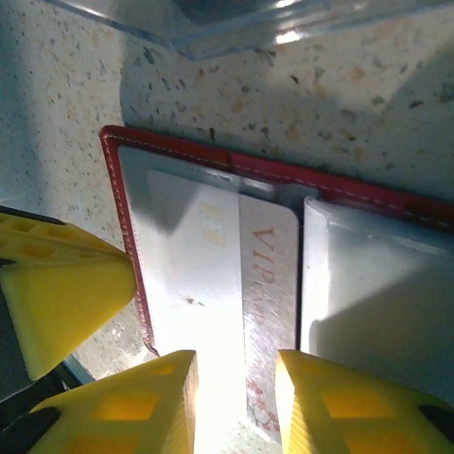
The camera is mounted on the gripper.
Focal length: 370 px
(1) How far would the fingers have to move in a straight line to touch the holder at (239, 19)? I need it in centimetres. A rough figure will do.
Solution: 8 centimeters
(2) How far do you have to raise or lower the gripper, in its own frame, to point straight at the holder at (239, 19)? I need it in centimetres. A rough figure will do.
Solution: up by 8 centimeters
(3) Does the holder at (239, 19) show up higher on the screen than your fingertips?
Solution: yes
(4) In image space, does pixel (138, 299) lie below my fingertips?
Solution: no
